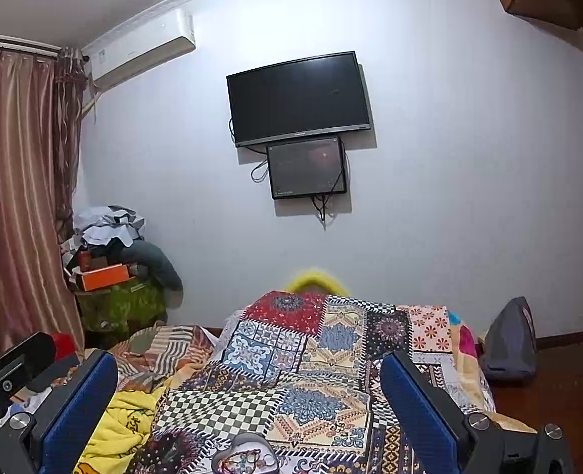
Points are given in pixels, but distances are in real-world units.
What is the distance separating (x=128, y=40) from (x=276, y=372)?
2225 mm

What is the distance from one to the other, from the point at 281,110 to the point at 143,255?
1.152 metres

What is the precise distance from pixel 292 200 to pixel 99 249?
116.3 cm

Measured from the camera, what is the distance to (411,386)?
0.088 metres

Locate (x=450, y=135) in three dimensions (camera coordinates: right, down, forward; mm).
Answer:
(848, -545, 1435)

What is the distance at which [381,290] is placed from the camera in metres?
1.663

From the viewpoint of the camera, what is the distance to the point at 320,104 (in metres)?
1.517

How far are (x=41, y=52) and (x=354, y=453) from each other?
2897 mm

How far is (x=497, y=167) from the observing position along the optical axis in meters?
1.388

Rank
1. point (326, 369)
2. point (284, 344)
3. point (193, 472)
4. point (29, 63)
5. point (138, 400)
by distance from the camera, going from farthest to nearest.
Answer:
point (29, 63), point (284, 344), point (326, 369), point (138, 400), point (193, 472)

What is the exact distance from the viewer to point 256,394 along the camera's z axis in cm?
55.2

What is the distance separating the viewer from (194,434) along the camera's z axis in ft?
1.468

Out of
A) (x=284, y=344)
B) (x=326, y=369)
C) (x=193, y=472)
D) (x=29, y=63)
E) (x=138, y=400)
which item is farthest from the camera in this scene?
(x=29, y=63)

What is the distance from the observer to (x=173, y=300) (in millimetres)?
1999

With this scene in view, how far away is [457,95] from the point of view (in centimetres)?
138.6

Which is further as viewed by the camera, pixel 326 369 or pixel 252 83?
pixel 252 83

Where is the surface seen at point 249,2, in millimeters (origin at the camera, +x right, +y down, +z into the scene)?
(-192, -1495, 1553)

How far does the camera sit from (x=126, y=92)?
186.3cm

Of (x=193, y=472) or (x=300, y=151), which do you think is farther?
(x=300, y=151)

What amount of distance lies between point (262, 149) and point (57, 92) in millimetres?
1704

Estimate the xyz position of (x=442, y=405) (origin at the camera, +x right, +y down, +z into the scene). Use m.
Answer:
(0.047, 0.048, 0.075)

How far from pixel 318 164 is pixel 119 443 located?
1438mm

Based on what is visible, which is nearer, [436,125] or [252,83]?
[436,125]
